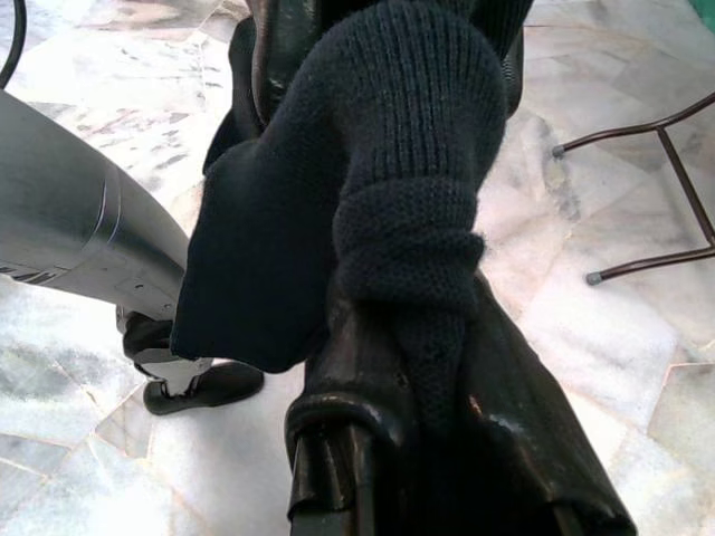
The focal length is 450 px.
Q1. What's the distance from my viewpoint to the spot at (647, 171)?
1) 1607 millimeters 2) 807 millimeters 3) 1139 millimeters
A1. 3) 1139 millimeters

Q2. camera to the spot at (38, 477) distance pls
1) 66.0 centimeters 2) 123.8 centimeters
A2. 1) 66.0 centimeters

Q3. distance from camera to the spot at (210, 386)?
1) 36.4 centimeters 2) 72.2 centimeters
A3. 2) 72.2 centimeters

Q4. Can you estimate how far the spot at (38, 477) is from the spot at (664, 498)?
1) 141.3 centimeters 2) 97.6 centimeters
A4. 2) 97.6 centimeters

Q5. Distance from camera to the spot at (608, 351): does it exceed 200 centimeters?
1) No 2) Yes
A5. 1) No

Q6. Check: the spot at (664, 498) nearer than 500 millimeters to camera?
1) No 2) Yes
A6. 1) No

